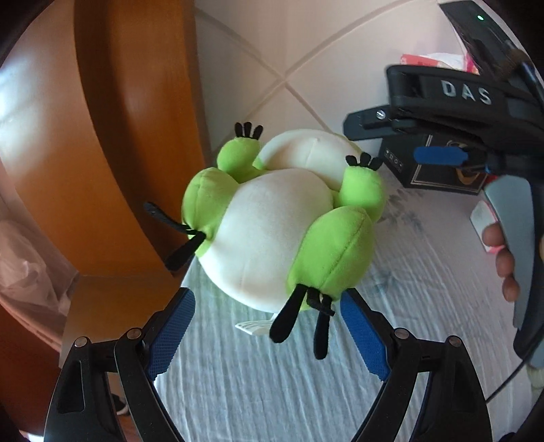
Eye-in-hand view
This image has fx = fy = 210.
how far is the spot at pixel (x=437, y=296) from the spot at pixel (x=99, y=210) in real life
About 44.9 centimetres.
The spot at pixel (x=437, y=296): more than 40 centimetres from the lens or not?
Nope.
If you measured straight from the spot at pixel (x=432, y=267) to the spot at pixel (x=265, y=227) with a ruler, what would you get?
About 22.9 centimetres.
